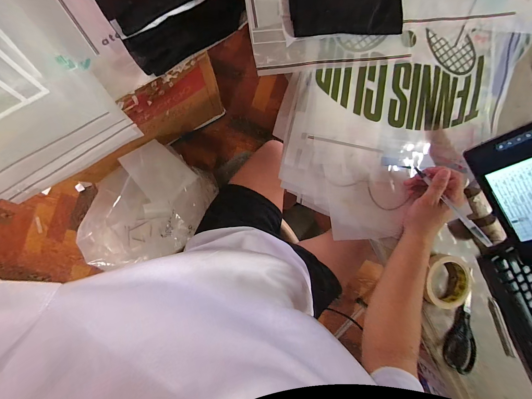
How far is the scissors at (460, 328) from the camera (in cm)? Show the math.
Edge pixels: (470, 290), (463, 374)
True span across the line of sight: about 16.0 cm
Span in the image = sqrt((470 - 463)^2 + (374 - 290)^2) = 84 px
Focal length: about 230 px
Depth = focal length * true span / span in the image = 230 * 16.0 / 84 = 43.8 cm
